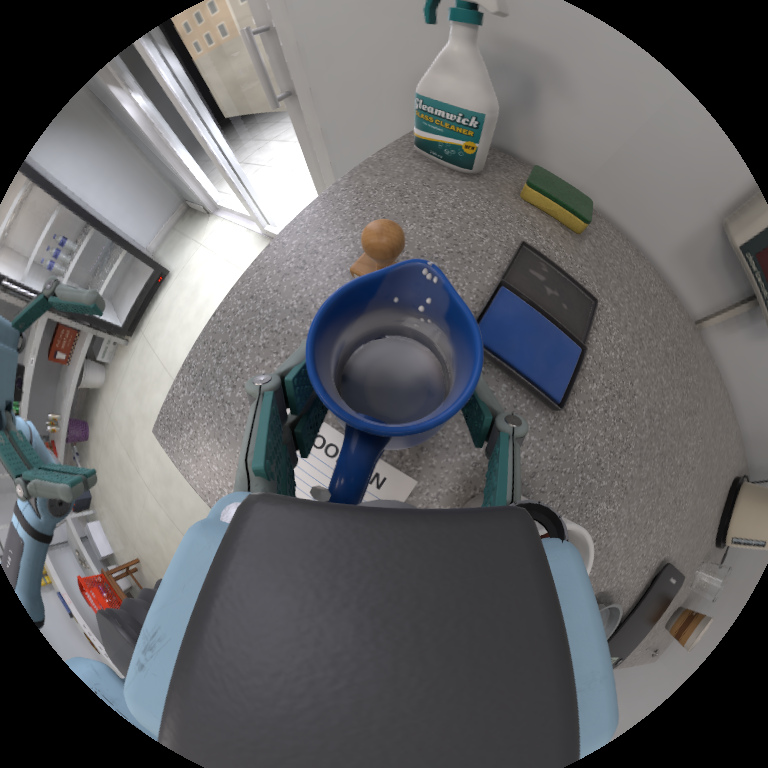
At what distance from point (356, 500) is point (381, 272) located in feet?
0.277

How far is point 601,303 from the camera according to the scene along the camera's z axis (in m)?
0.208

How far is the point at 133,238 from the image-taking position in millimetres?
1140

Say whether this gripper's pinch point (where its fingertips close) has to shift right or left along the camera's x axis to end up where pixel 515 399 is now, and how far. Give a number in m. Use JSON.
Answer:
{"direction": "right", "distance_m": 0.110}

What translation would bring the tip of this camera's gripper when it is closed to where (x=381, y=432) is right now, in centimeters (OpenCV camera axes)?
(-0.5, 1.2, -5.5)

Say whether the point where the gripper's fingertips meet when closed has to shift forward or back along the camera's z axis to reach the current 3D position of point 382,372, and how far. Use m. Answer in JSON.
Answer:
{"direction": "forward", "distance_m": 0.025}

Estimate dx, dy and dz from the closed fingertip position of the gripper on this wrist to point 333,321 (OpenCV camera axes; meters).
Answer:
(-0.024, -0.028, -0.036)

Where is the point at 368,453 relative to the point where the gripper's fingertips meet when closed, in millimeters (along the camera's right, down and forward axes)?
(-10, 21, -47)

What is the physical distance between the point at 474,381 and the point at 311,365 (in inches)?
2.15

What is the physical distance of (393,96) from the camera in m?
0.233

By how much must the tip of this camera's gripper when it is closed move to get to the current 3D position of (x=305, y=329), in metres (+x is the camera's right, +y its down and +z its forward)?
(-0.075, -0.053, 0.088)

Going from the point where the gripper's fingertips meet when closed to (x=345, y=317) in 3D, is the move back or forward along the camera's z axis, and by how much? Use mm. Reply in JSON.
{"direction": "back", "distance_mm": 30}

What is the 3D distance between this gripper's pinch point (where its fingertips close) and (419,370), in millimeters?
32

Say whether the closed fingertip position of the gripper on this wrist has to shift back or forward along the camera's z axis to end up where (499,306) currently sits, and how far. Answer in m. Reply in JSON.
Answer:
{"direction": "forward", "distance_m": 0.066}

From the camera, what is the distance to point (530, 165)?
0.245m

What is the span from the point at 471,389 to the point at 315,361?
0.053 meters

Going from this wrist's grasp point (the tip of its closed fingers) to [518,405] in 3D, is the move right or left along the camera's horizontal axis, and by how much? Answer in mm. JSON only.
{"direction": "right", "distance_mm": 113}

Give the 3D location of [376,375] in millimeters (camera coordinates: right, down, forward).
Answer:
(-5, -5, 158)

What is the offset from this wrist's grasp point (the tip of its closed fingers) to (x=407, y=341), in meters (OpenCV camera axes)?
(0.011, -0.030, 0.026)

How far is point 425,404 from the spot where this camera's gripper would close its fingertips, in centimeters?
3.2
